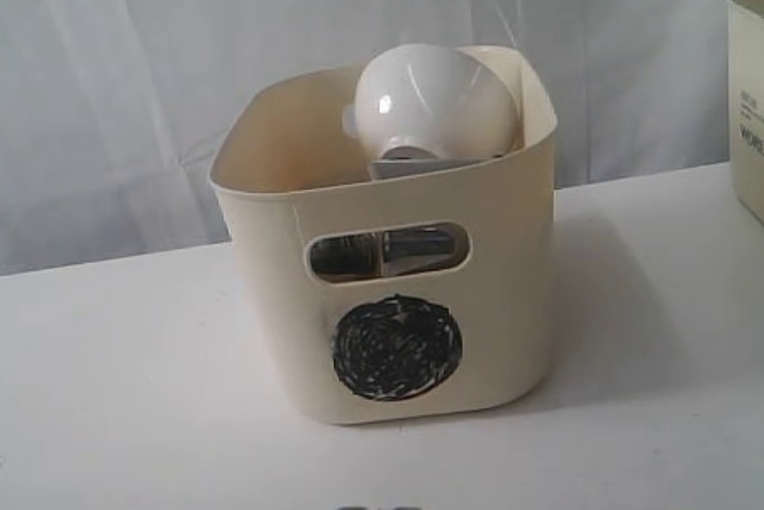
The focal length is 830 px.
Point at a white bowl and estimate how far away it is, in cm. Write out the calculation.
Position in the image: (429, 100)
Edges: (354, 101), (512, 101)
Apparent span = 512 - 354 = 158 px
Real span ≈ 10.2 cm
Distance from the camera = focal length * real span / apparent span = 830 * 10.2 / 158 = 53.6 cm
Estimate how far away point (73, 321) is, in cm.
64.7
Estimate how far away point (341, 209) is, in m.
0.375
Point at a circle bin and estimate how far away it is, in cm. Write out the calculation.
Position in the image: (373, 343)
Edges: (239, 264), (552, 217)
Apparent span = sqrt((552 - 239)^2 + (264 - 217)^2) = 317 px
Real span ≈ 15.7 cm
Distance from the camera = focal length * real span / apparent span = 830 * 15.7 / 317 = 41.1 cm
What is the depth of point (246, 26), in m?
0.710
